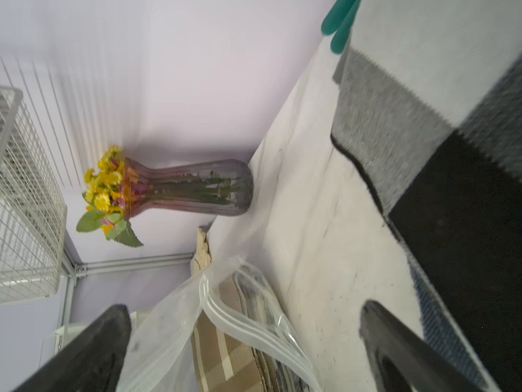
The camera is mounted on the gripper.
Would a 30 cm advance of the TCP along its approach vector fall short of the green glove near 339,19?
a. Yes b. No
b
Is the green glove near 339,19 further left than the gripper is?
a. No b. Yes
a
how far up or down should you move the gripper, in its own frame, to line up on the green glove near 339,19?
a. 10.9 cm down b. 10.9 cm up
b
